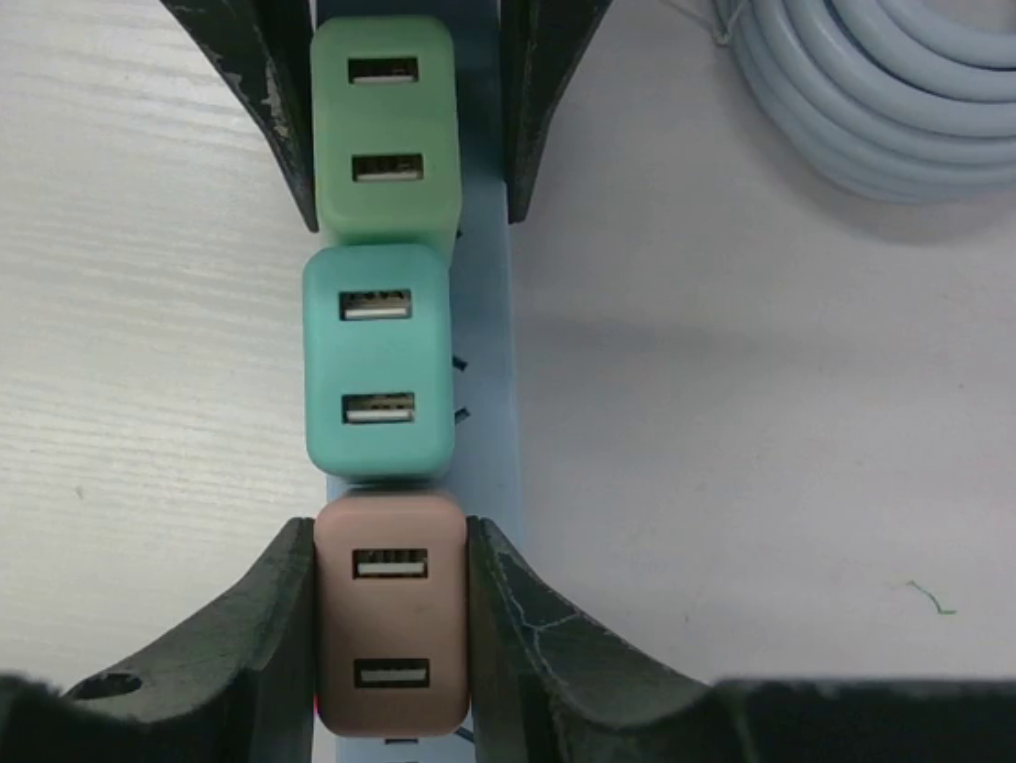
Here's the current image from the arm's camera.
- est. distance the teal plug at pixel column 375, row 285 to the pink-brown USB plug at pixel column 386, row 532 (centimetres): 4
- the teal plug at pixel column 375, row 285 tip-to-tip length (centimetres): 4
